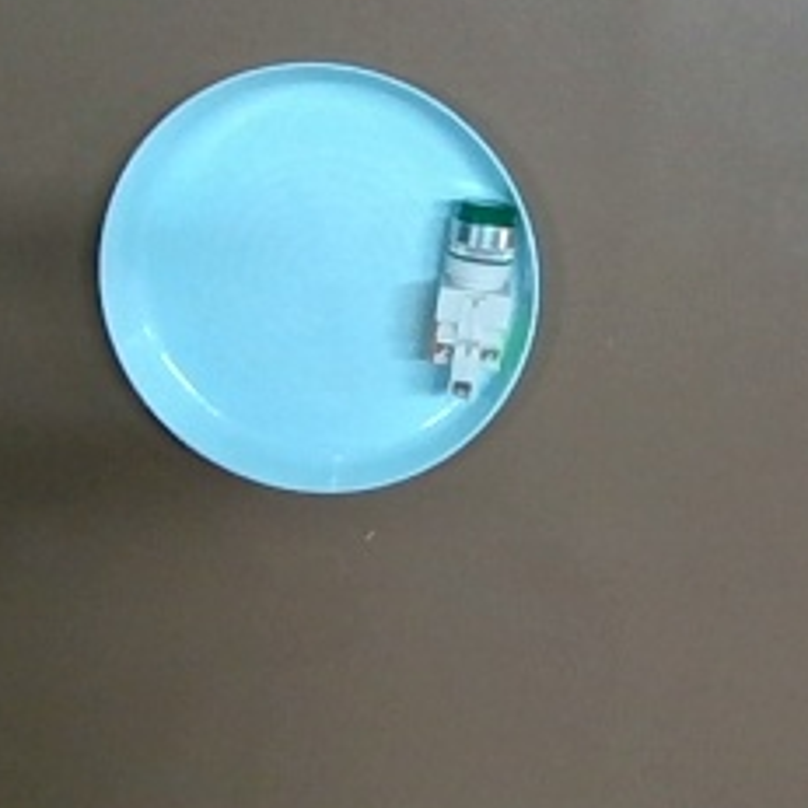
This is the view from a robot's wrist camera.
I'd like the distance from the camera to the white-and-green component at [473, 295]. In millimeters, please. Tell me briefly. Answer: Estimated at 555 millimeters.
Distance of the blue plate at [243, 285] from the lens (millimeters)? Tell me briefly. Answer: 584 millimeters or so.
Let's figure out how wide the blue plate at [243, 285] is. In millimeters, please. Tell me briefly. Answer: 187 millimeters
